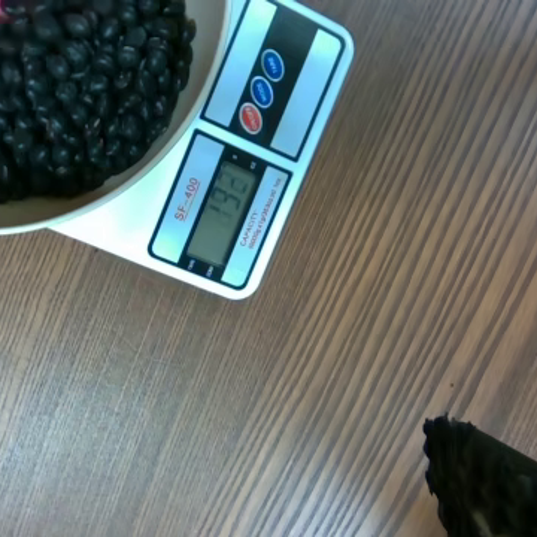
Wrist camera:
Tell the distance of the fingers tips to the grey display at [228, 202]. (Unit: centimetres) 17.1
